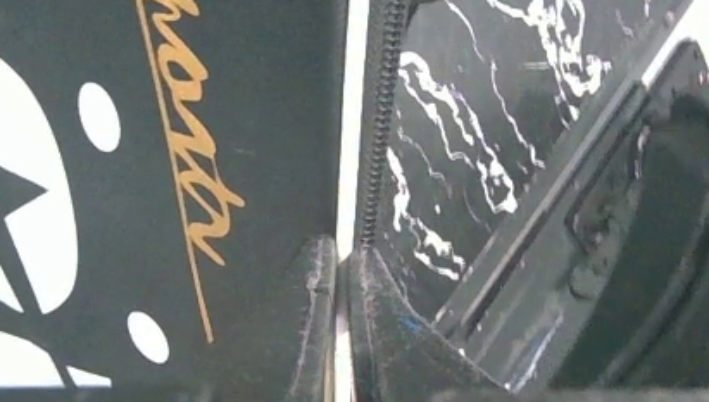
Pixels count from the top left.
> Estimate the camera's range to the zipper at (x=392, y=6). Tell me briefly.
11.2 cm or so.
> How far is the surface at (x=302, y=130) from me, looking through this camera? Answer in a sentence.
The depth is 13.9 cm.
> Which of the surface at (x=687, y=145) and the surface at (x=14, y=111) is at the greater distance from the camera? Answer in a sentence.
The surface at (x=14, y=111) is deeper.
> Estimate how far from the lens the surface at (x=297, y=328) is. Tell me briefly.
Depth: 9.7 cm.
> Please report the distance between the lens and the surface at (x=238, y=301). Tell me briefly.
Close to 17.5 cm.
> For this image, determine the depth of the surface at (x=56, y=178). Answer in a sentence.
Its depth is about 22.0 cm.
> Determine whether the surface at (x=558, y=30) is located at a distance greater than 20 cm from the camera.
Yes.
